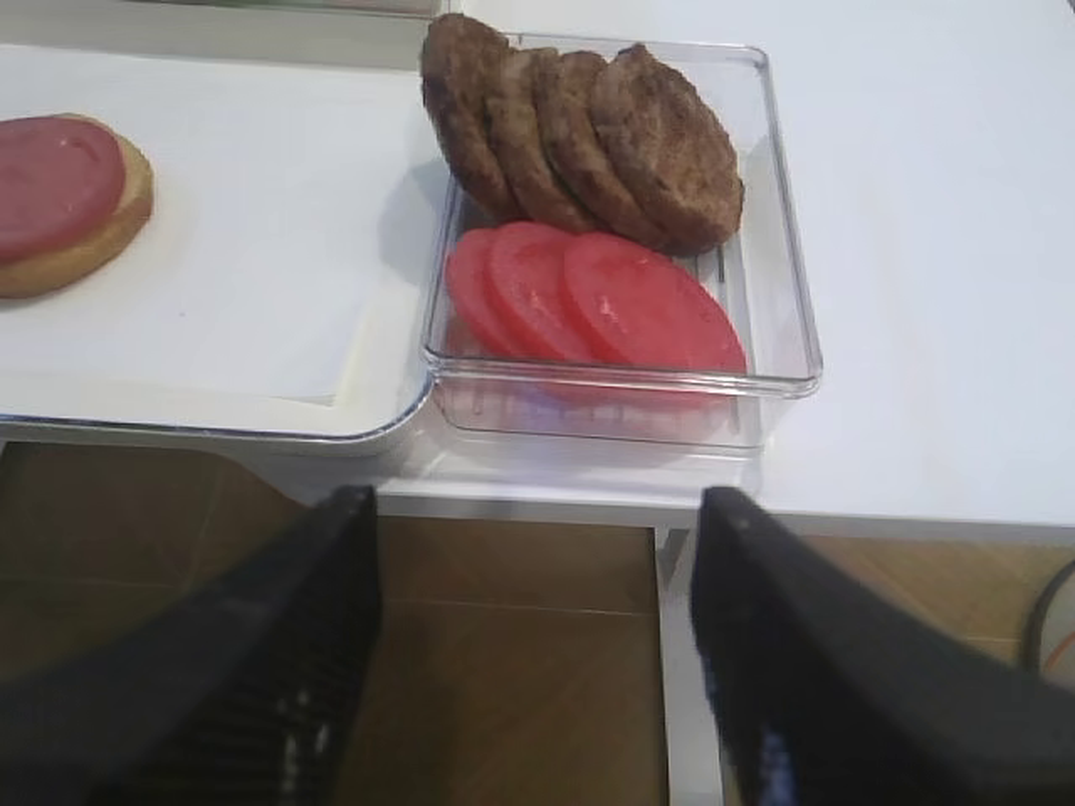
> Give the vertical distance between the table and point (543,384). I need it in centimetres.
Its height is 4.1 cm.
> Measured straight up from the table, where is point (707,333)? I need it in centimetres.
It's 1.8 cm up.
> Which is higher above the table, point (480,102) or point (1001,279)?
Point (480,102) is higher.
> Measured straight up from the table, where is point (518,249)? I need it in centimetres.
It's 4.6 cm up.
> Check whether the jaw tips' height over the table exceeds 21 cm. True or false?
false
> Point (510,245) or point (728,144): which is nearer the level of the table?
Point (728,144) is lower.
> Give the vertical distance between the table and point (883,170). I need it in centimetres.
It's 0.0 cm up.
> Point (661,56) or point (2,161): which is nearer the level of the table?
It's point (2,161).
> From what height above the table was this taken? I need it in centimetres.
It's 26.2 cm up.
